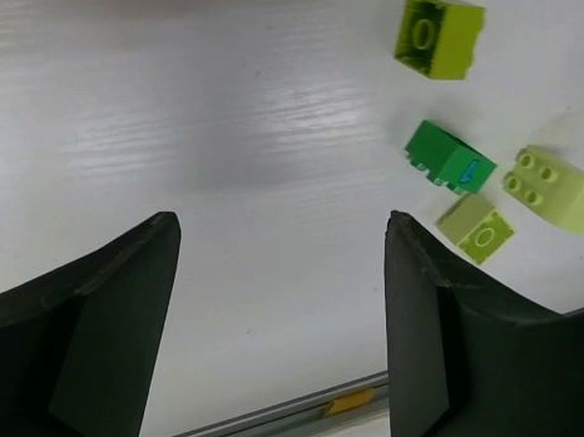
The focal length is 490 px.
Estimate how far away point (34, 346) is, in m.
0.07
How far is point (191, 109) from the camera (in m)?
0.21
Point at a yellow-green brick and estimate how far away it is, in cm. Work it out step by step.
Pixel: (553, 188)
Opposite edges: (539, 216), (569, 164)
Size in pixels = √((569 − 539)² + (216 − 164)²) = 60 px
True size ≈ 3.4 cm
Distance from the camera = focal length × true size / size in pixels = 490 × 3.4 / 60 = 27.8 cm
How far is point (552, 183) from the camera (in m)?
0.28
